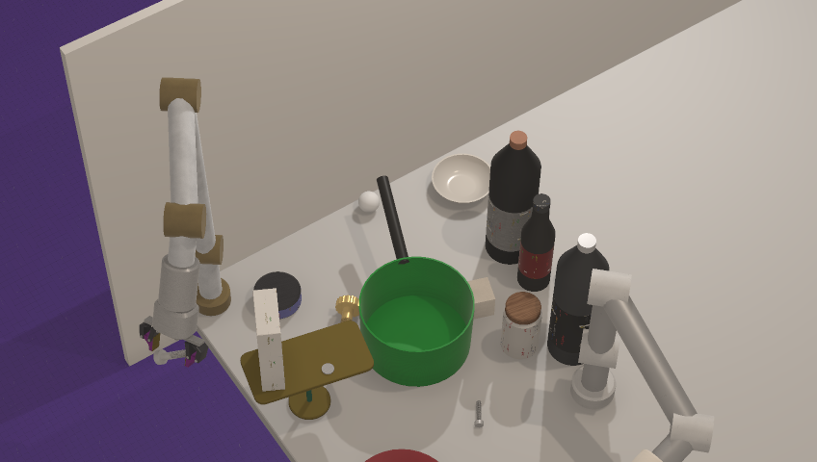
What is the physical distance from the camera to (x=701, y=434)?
286.5cm

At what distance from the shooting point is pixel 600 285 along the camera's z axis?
9.605ft

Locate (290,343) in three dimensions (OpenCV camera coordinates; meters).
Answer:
(-0.199, 0.189, 3.110)

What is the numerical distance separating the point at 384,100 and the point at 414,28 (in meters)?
0.19

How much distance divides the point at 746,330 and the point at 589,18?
1.02 meters

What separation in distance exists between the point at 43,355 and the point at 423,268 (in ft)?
3.62

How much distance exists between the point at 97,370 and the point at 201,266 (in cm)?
85.1

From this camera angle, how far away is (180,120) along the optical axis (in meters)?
2.79

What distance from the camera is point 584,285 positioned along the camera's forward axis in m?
3.06

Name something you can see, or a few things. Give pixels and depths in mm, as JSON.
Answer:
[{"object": "cube", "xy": [483, 297], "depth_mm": 3270}]

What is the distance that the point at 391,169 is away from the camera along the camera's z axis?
4.03 metres

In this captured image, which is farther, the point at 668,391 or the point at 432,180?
the point at 432,180

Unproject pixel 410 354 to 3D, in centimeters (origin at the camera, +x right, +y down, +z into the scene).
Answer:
(0.4, 21.0, 313.0)

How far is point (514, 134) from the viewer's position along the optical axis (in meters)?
3.16

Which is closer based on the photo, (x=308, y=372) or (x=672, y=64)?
(x=308, y=372)

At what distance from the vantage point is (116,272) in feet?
12.14

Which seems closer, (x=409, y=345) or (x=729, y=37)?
(x=409, y=345)

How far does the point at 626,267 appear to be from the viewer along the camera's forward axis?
3374mm
